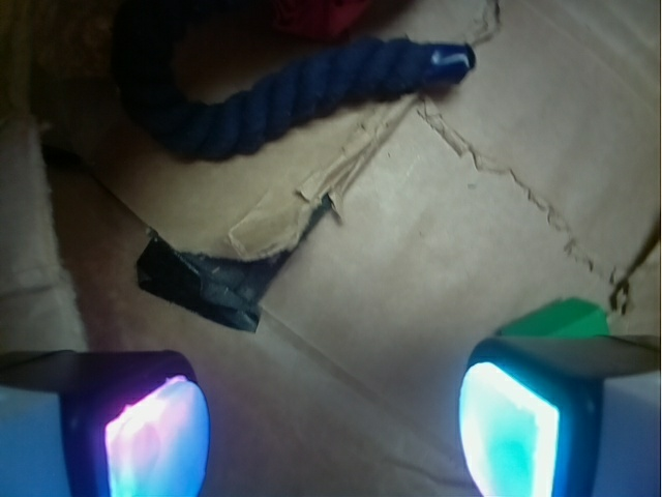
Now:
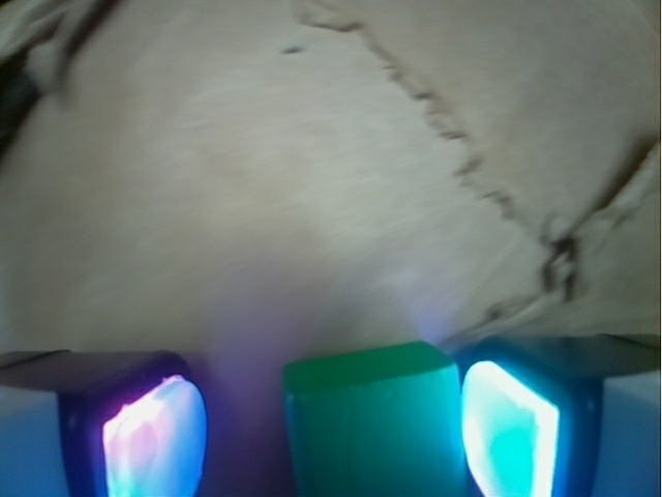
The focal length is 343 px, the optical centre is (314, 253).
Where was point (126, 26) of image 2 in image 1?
[374, 174]
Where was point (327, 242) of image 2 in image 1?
[496, 292]
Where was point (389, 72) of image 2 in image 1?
[526, 195]
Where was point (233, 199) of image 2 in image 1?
[443, 272]
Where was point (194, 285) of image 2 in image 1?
[423, 321]
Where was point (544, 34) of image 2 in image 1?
[610, 161]
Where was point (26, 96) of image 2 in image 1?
[316, 219]
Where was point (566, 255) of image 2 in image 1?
[622, 290]
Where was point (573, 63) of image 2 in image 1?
[626, 177]
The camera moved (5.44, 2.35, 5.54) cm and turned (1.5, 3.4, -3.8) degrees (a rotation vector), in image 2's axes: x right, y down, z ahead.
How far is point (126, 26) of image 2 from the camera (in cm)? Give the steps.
Match in image 1: (374, 174)
Lens distortion: too large to triangulate
Depth by eye ≈ 6.6 cm
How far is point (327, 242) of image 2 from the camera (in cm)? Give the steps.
Match in image 1: (496, 292)
Lens distortion: small
Corrected for the turn = (496, 292) rotated by (-1.5, -3.4, 3.8) degrees = (468, 311)
Shift in x = 468 - 327 = 141 px
Pixels from centre = 468 - 314 = 154 px
Depth = (focal length · move right - pixels from centre · move ahead) / shift = (343 · 5.44 - 154 · 5.54) / 141 = (1865.92 - 853.16) / 141 = 1012.76 / 141 = 7.2 cm
